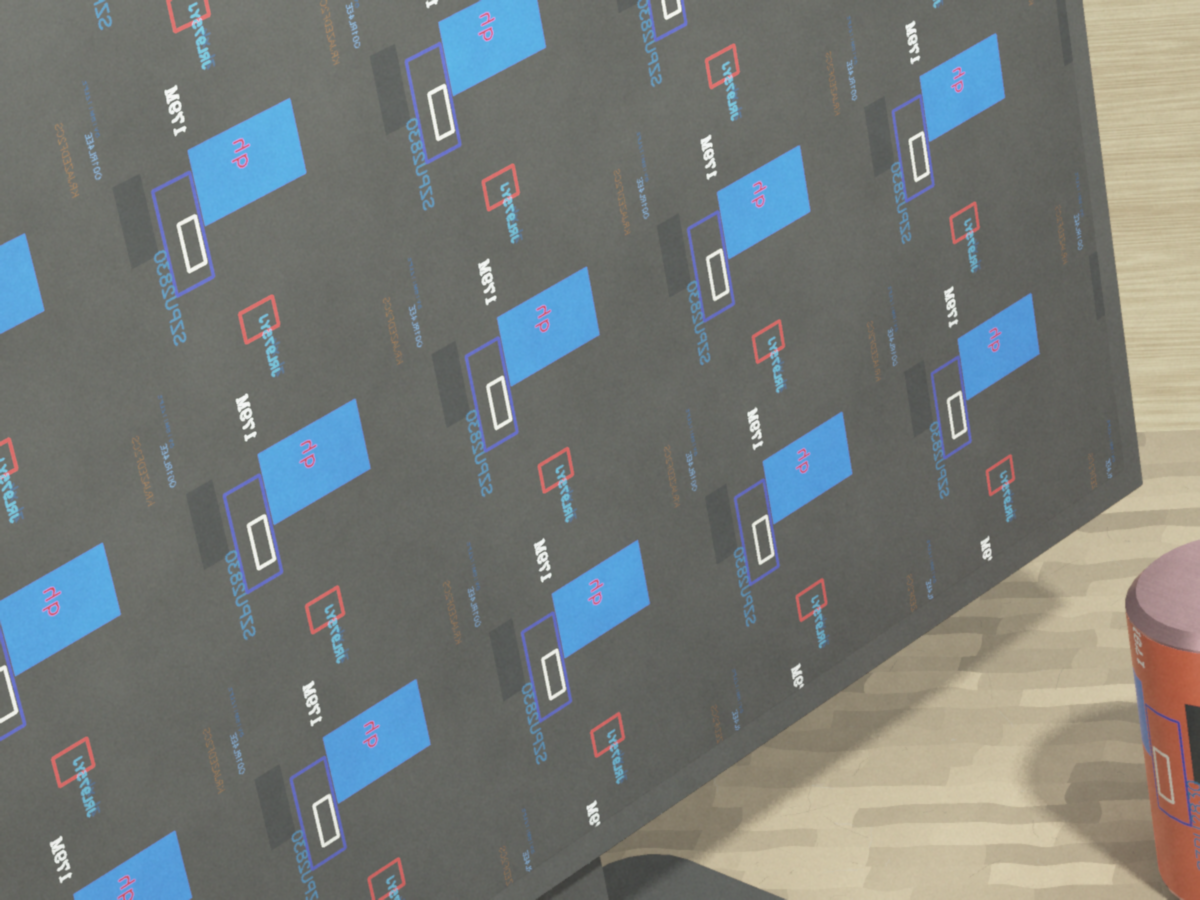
How far is the spot at pixel <1021, 77> from me, looking through this camera?
[1] 2.63 m [2] 1.41 m
=> 2
what depth is the spot at pixel <791, 287> at
[1] 1.36 m [2] 0.81 m
=> 1
If you measured from the camera, how much farther would the spot at pixel <777, 745> be than the spot at pixel <10, 862>?
[1] 1.05 m [2] 0.62 m [3] 0.37 m
=> 3
